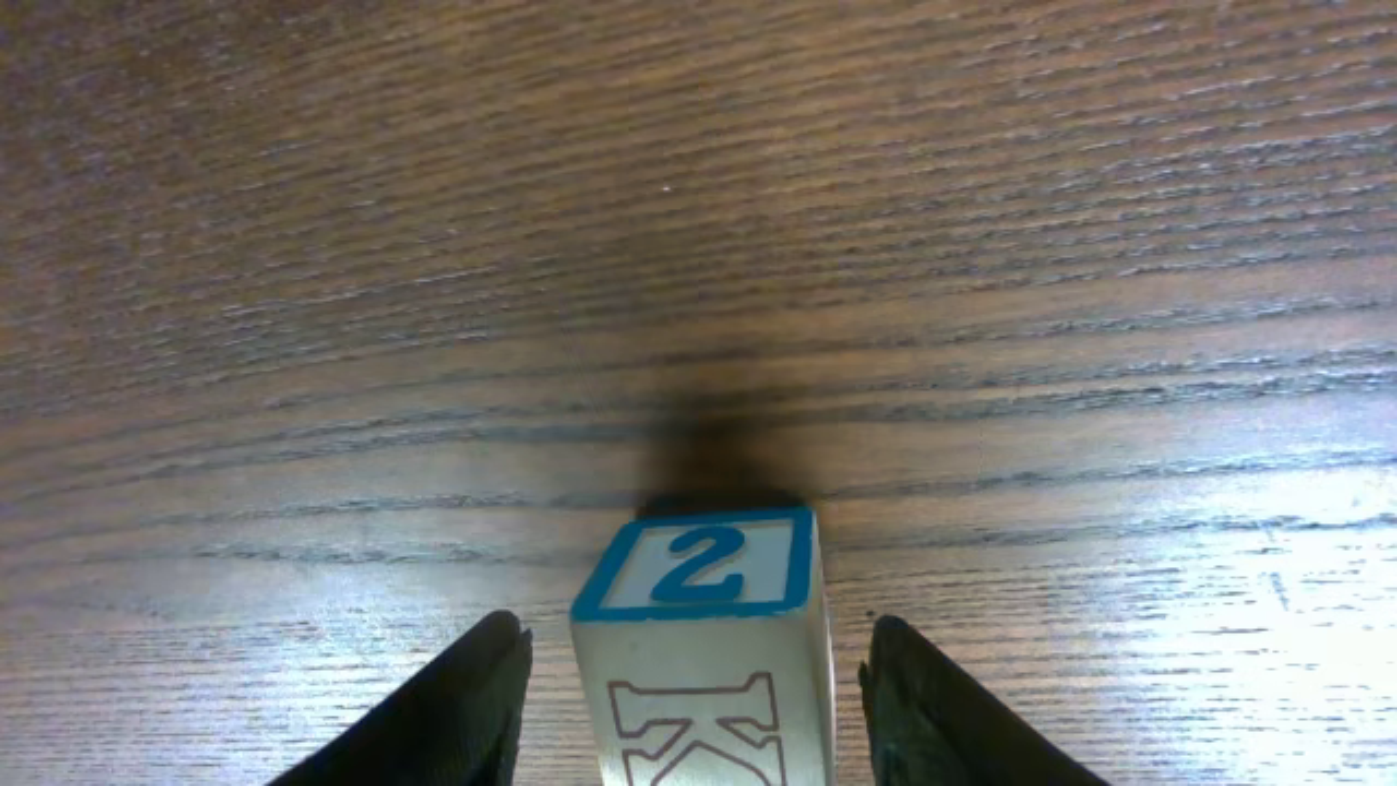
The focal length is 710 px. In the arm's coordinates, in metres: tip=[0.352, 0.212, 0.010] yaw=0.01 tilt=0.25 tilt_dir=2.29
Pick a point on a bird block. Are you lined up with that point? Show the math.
Bird block: pixel (701, 623)
Where the gripper would land: (690, 650)
Offset right in the picture ≈ 0.003 m
Offset up in the picture ≈ 0.010 m
Picture right, in the arm's axes = (cos(yaw), sin(yaw)) = (cos(0.01), sin(0.01)) = (1.000, 0.010)
Picture up, in the arm's axes = (-sin(yaw), cos(yaw)) = (-0.010, 1.000)
Move = offset right × picture right + offset up × picture up = 0.003 × (1.000, 0.010) + 0.010 × (-0.010, 1.000) = (0.003, 0.010) m
Goal = tip + move = (0.352, 0.212) + (0.003, 0.010) = (0.355, 0.222) m
Length of the move = √(0.003² + 0.010²) = 0.010 m
Lined up (within 0.02 m)? 0.010 < 0.02, so yes
